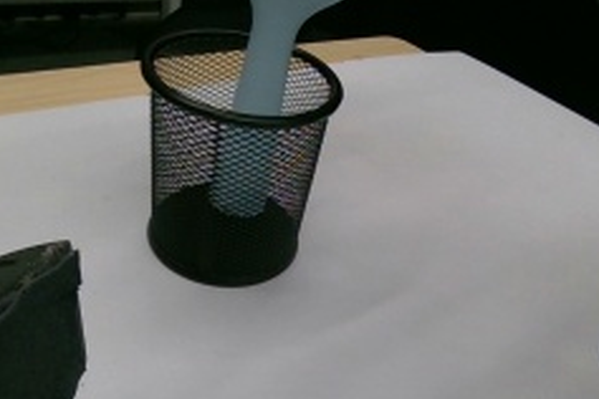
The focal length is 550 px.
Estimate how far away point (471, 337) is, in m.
0.290
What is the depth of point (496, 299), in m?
0.318
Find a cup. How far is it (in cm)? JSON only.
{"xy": [236, 157], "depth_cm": 23.1}
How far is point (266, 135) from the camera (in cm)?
22.5
